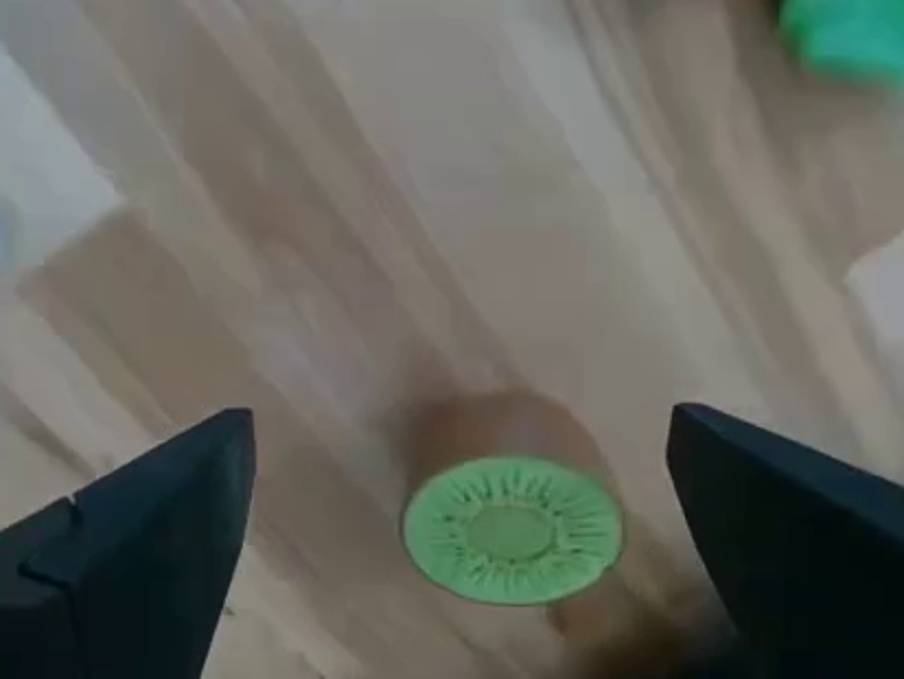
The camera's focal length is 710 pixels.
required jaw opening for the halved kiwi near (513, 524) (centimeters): 4.7
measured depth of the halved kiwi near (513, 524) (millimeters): 152
